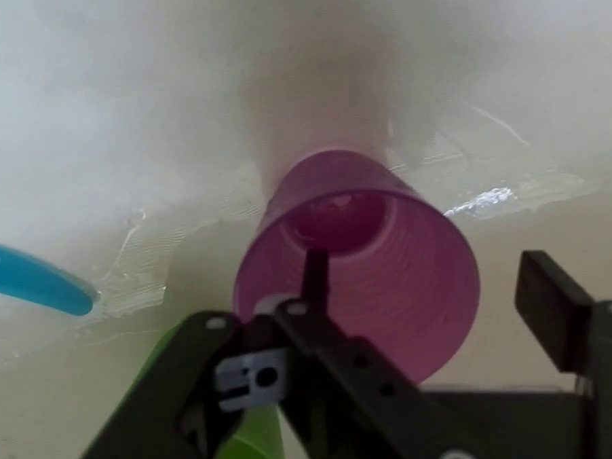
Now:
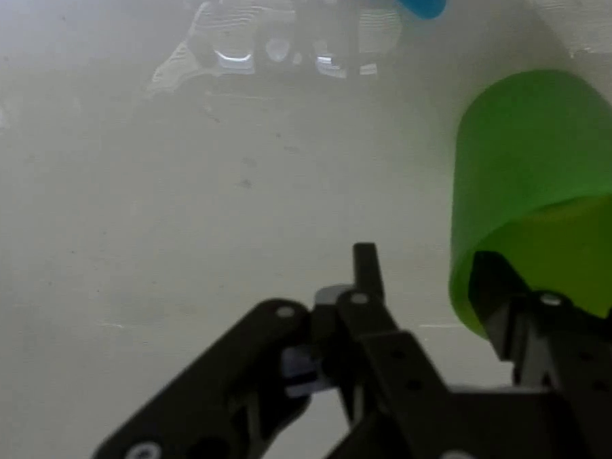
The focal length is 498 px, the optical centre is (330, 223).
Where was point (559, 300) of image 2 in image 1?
on the gripper
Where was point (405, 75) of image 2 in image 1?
[98, 349]
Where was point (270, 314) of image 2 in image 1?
on the gripper
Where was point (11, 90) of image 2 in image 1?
out of view
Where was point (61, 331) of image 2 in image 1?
out of view
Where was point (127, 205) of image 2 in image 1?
out of view
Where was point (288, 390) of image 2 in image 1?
on the gripper
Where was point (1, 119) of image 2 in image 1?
out of view
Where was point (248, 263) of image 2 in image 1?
out of view
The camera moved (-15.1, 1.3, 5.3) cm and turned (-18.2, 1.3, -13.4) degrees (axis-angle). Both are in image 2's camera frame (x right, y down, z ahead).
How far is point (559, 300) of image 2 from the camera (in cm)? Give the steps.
Same point in image 1: it moves with the camera, so can't triangulate
Estimated depth ≈ 12.6 cm
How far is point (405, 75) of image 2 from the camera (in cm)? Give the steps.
Same point in image 1: (98, 349)
Lens distortion: small
With the camera's turn undone = (98, 349) rotated by (18.2, -1.3, 13.4) degrees = (82, 132)
Disparity in x = 82 - 405 = -323 px
Pixels from centre = 82 - 330 = -248 px
Depth = (focal length × move right - pixels from centre × move ahead) / disparity = (498 × (-15.1) - (-248) × 5.3) / (-323) = (-7519.8 - (-1314.4)) / (-323) = -6205.4 / (-323) = 19.2 cm
